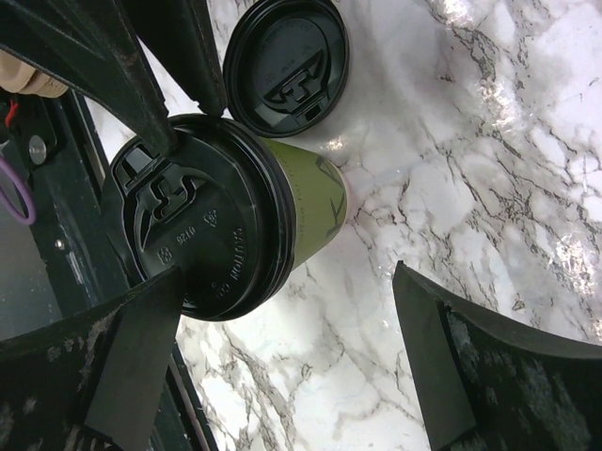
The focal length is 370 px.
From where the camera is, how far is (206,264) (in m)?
0.145

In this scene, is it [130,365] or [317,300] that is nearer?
[130,365]

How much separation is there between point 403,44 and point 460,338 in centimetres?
18.3

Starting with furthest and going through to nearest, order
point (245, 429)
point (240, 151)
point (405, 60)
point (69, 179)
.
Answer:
point (69, 179)
point (245, 429)
point (405, 60)
point (240, 151)

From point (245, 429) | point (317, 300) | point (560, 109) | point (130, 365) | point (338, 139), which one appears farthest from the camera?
point (245, 429)

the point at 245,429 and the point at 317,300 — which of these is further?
the point at 245,429

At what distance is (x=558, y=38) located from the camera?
0.587ft

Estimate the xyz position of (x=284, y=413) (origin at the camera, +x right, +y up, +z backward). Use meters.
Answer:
(-0.015, -0.148, -0.291)

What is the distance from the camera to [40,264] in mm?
420

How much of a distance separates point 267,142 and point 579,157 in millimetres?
155

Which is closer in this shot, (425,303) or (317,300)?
(425,303)

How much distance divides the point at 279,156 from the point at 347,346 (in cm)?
15.5

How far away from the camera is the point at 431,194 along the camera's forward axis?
0.217m

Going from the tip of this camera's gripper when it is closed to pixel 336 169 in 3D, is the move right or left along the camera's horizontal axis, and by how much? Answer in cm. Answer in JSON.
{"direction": "right", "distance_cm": 2.7}

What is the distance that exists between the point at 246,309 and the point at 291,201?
1.83 inches

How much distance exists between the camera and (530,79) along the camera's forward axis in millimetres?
186

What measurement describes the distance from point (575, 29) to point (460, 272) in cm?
13.4

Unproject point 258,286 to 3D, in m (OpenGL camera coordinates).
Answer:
(-0.018, -0.023, -0.143)

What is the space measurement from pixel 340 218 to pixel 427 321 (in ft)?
0.378

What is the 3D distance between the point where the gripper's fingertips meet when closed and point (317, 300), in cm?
11.9

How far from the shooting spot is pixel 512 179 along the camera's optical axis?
0.197 m

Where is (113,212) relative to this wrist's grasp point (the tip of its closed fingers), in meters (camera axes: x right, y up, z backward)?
(-0.076, 0.026, -0.010)

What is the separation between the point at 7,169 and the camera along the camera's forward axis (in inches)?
14.96

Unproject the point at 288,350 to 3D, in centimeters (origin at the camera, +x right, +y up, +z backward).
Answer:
(-1.2, -9.4, -28.0)

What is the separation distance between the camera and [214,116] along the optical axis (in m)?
0.144

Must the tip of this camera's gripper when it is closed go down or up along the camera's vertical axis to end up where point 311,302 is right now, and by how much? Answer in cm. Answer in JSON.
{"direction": "down", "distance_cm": 3.4}

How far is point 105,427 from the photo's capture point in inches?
3.49
